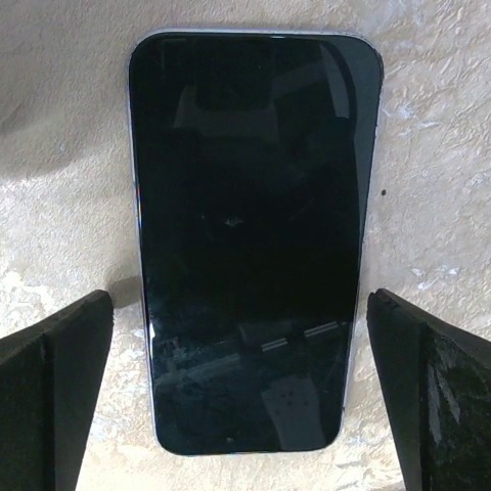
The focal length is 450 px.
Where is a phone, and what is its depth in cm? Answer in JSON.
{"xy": [256, 101], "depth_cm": 12.9}
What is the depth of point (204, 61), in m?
0.124
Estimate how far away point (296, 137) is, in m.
0.133
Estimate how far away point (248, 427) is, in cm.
17.1
